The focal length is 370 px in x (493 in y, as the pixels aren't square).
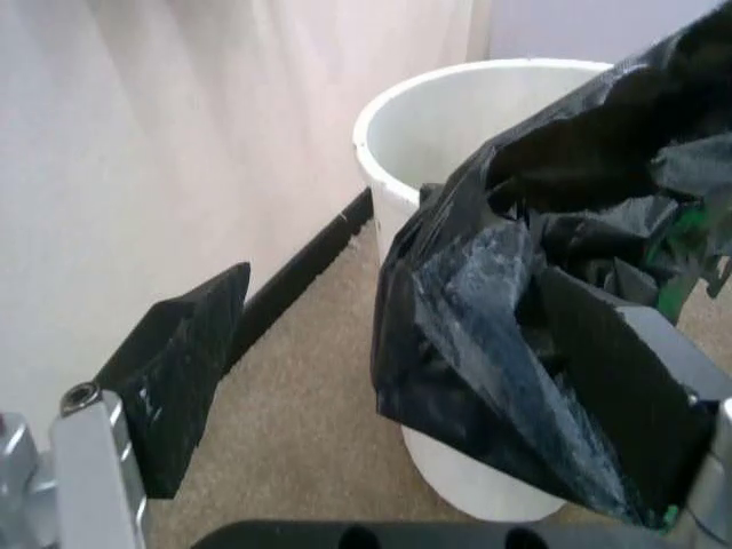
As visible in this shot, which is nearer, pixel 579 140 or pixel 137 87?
pixel 579 140

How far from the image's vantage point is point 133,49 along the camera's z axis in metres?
0.36

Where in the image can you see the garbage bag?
[515,296]

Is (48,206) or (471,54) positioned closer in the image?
(48,206)

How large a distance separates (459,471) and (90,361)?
1.266 ft

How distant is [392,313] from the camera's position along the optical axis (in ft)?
0.54

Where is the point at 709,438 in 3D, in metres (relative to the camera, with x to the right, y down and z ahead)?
(0.066, 0.023, 0.071)

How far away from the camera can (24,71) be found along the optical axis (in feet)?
0.98

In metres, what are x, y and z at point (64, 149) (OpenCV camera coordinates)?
(-0.269, -0.089, 0.329)

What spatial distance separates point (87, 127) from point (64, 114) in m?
0.02

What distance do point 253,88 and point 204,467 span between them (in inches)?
14.13

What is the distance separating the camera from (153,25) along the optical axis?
367 mm

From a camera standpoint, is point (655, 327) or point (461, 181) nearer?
point (655, 327)

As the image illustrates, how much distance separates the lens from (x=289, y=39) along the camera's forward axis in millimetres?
510

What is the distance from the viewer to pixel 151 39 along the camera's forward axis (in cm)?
36.7

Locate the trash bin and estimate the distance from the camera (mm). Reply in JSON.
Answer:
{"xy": [458, 114], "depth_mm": 399}

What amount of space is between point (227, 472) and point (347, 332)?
219mm

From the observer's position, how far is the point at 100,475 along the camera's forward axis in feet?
0.20

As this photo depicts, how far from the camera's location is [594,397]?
96 millimetres
